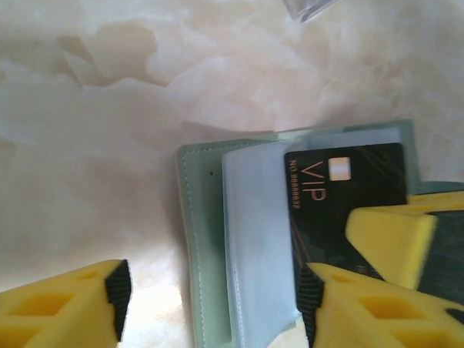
How far must I translate sideways so my jaws align with the black card at [341, 202] (metres)?
=> 0.060 right
How much farther forward along the tool axis is the black card at [341, 202] than the fingertips (metres)? Leave out the unit.
=> 0.053
Tell the distance of the fingers tips to the card holder at [198, 248]. Answer in metres. Leave out the unit.
=> 0.049
